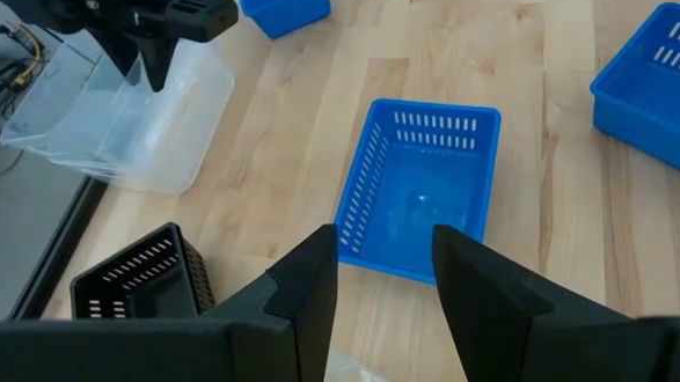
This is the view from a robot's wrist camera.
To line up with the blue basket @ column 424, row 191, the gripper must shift right.
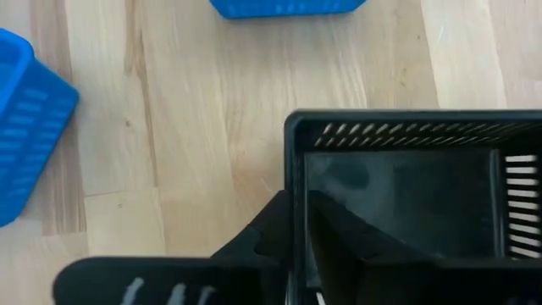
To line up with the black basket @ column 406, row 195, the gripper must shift right.
